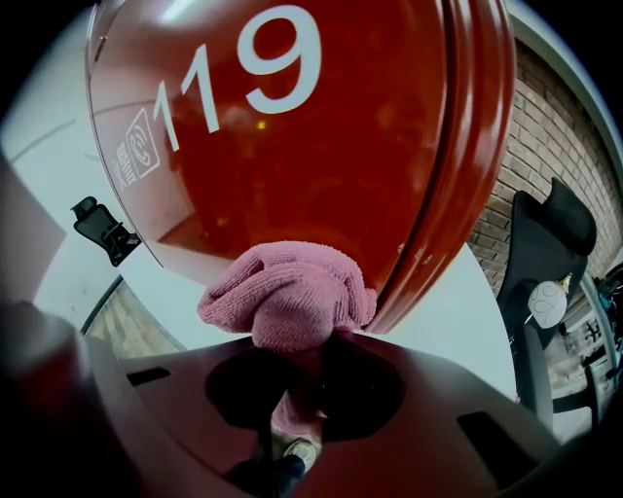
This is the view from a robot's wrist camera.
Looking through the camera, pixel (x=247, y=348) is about 7cm away.
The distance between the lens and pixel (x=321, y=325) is 8cm.
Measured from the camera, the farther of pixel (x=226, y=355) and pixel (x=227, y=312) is pixel (x=227, y=312).
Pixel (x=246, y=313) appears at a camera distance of 8cm.
